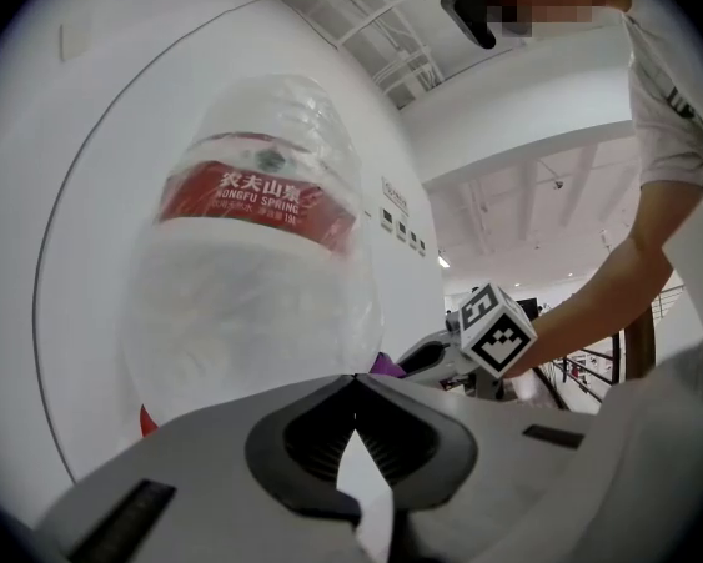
Comparing how far the surface at x=500, y=150 and the bottle near x=251, y=272 are from the camera, the farther is the surface at x=500, y=150.
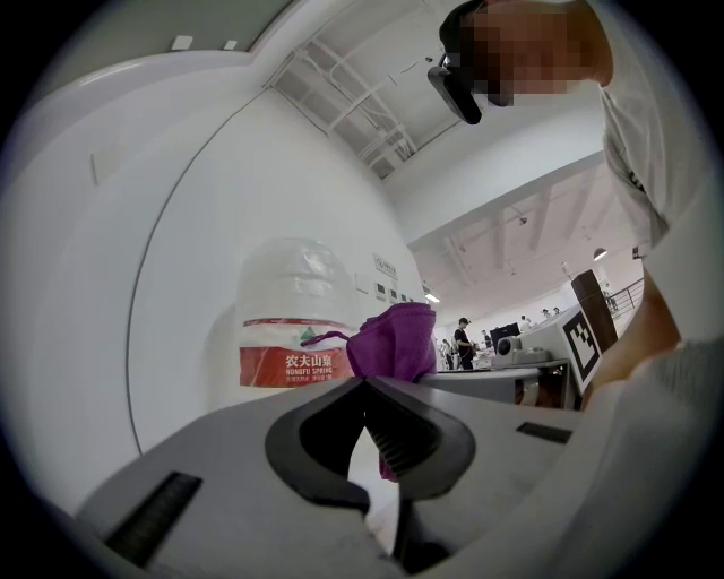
Comparing how far the cloth near x=396, y=339 and the surface at x=269, y=173 are from the camera, the farther is the surface at x=269, y=173.
